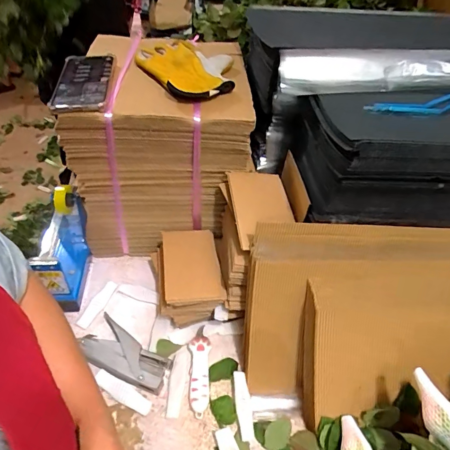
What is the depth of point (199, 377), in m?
0.54
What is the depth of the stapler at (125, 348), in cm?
55.1
